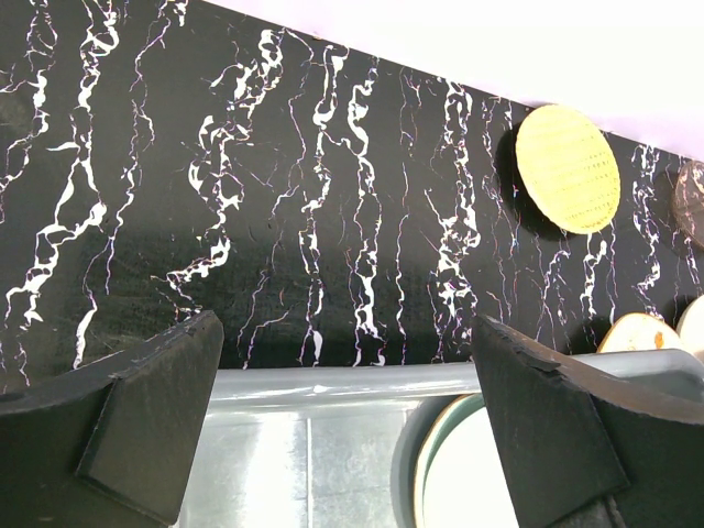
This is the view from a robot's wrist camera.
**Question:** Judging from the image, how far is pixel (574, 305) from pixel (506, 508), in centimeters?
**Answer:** Approx. 25.9 centimeters

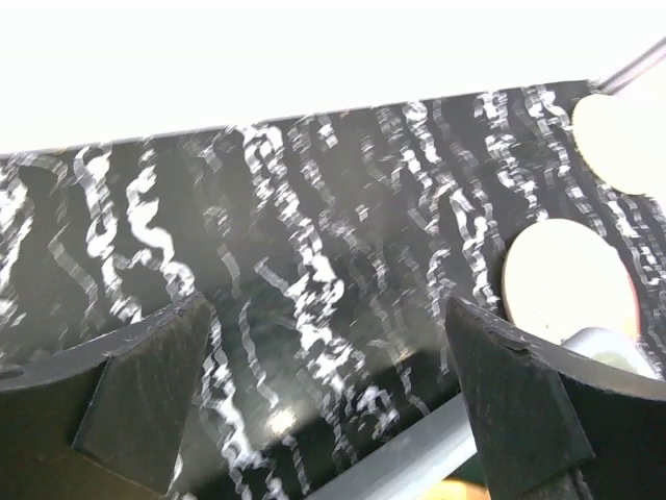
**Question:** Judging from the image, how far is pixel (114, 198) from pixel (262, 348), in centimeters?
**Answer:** Approx. 19.7 centimeters

